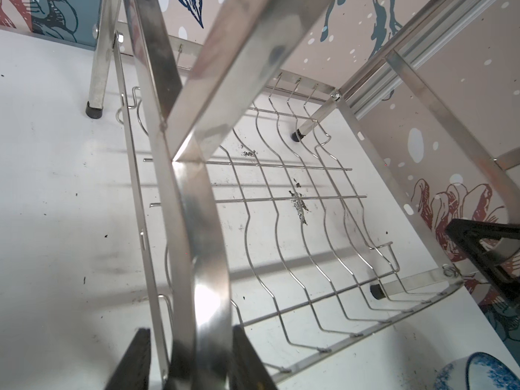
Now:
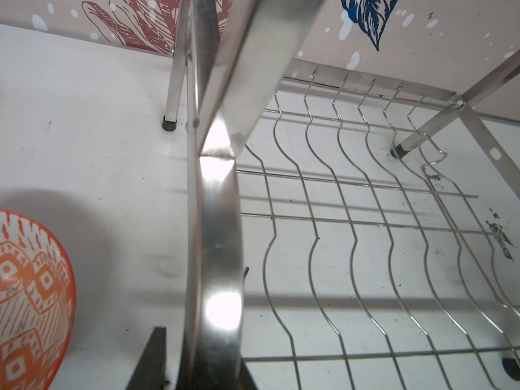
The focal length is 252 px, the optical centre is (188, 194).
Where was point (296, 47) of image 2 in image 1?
moved
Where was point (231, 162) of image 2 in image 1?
moved
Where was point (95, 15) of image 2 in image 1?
out of view
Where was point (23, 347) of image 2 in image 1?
out of view
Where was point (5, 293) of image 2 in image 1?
out of view
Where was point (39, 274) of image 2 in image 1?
out of view
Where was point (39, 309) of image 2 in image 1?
out of view
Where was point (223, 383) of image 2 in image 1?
on the gripper
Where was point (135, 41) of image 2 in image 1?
out of view
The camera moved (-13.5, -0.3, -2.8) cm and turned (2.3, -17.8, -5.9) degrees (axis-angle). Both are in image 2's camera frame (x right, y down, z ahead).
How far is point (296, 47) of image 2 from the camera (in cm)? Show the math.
In image 1: it moved, so can't triangulate
Depth by eye ≈ 5.0 cm
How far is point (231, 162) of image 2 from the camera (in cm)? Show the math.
In image 1: it moved, so can't triangulate
Depth by eye ≈ 6.9 cm
